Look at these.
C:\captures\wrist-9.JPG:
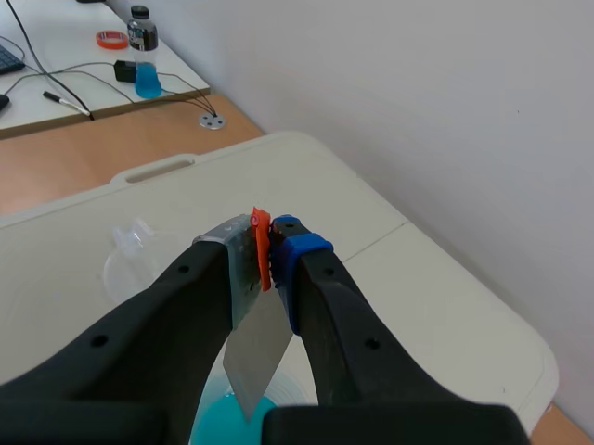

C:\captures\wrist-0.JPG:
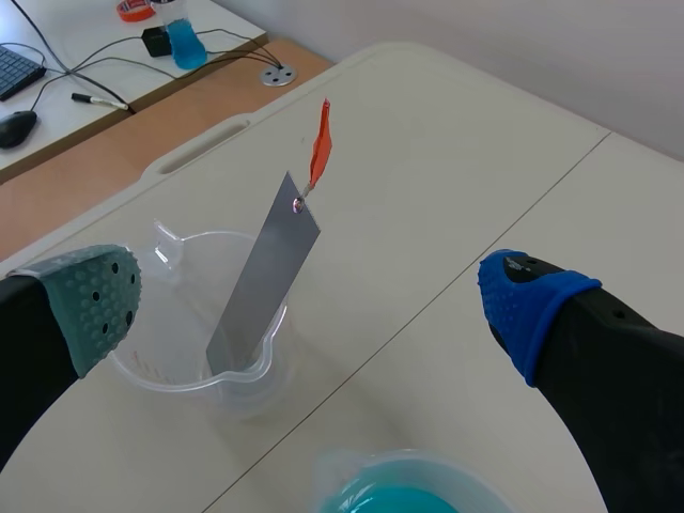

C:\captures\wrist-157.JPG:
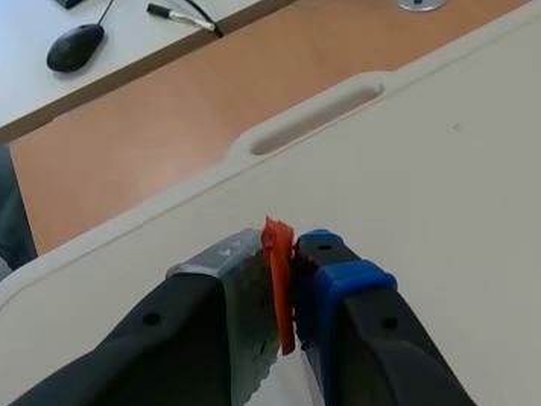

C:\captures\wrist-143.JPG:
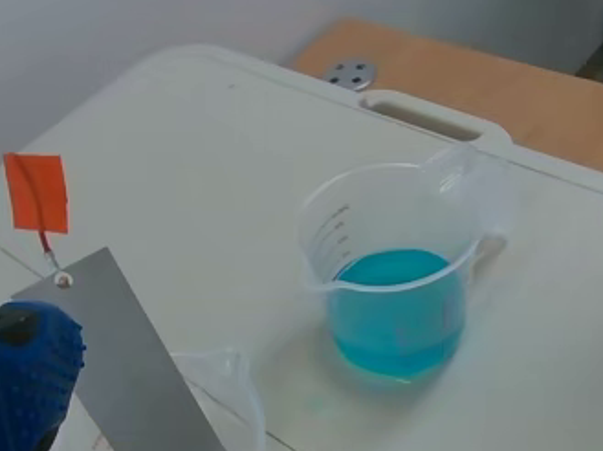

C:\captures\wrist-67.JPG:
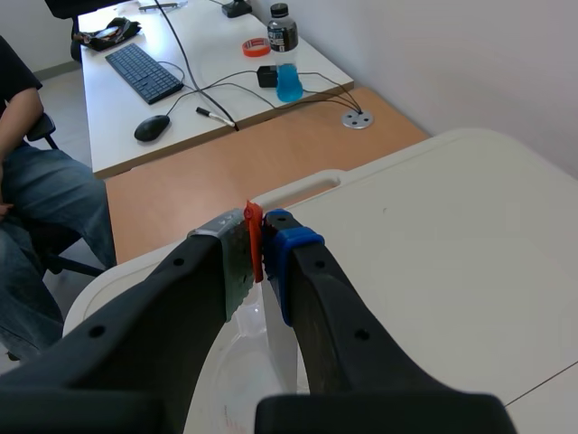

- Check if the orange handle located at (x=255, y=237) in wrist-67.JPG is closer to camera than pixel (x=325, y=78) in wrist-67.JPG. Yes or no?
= Yes.
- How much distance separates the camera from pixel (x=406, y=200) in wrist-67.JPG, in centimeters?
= 38.9
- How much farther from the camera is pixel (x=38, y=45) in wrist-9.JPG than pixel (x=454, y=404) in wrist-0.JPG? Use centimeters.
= 78.6
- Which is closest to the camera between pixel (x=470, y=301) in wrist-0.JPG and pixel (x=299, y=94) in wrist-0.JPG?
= pixel (x=470, y=301) in wrist-0.JPG
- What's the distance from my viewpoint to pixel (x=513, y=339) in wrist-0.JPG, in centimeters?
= 9.8
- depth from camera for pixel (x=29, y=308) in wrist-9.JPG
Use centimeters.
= 36.4
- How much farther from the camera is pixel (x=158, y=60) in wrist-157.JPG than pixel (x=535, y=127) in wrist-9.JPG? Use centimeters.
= 38.8
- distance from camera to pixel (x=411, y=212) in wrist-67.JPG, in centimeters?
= 37.8
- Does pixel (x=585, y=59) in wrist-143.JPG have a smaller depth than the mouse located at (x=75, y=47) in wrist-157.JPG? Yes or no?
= No.
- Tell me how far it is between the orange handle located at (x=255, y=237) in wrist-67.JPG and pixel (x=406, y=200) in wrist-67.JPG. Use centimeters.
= 30.2
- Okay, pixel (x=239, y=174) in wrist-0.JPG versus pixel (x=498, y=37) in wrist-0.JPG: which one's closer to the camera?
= pixel (x=239, y=174) in wrist-0.JPG
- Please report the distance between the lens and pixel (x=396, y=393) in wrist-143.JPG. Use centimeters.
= 38.2
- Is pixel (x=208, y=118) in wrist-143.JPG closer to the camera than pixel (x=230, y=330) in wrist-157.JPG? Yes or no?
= No.
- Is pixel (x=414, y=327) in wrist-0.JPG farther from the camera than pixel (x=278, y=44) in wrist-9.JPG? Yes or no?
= No.
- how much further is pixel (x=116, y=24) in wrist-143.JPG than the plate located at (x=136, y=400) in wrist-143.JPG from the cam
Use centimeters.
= 51.5
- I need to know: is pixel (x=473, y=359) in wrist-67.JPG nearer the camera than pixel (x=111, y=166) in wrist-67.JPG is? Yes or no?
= Yes.
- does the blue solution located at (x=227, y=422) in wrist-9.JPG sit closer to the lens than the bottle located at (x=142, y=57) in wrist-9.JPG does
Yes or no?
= Yes.
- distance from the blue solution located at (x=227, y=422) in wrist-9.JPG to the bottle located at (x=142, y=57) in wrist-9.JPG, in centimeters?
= 93.6
